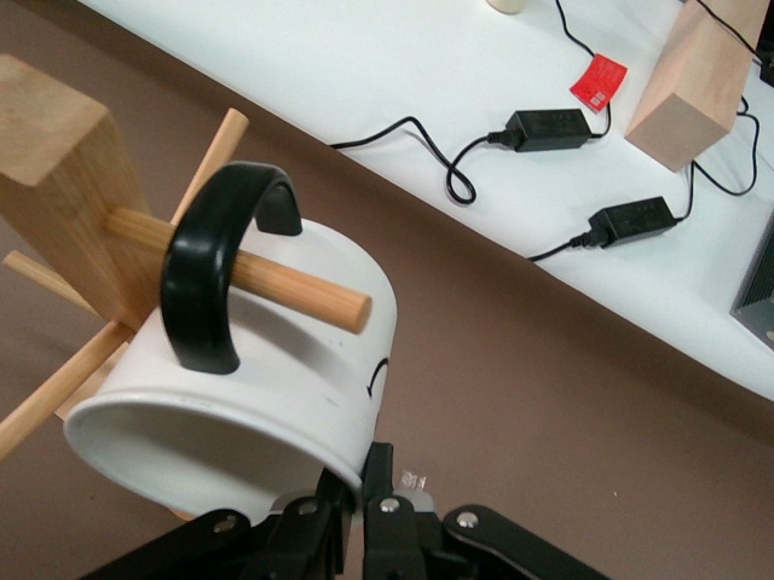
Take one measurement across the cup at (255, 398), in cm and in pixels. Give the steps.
True size ≈ 11.9 cm
Edges: (170, 507), (368, 255)
Size in the image = √((368 - 170)² + (507 - 255)²) = 320 px
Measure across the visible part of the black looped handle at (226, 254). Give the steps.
True size ≈ 5.2 cm
Edges: (178, 358), (268, 166)
Size in the image = √((268 - 178)² + (358 - 166)²) = 212 px
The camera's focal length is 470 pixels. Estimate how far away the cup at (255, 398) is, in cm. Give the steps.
Distance = focal length · true size / size in the image = 470 · 11.9 / 320 = 17.5 cm
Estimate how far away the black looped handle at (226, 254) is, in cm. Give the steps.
Distance = focal length · true size / size in the image = 470 · 5.2 / 212 = 11.5 cm
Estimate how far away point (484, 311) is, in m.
0.50
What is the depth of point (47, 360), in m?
0.38
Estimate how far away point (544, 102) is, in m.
0.65
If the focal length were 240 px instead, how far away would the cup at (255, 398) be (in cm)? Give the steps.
Distance = focal length · true size / size in the image = 240 · 11.9 / 320 = 8.9 cm
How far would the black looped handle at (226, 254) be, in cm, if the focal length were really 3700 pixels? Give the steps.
Distance = focal length · true size / size in the image = 3700 · 5.2 / 212 = 90.8 cm
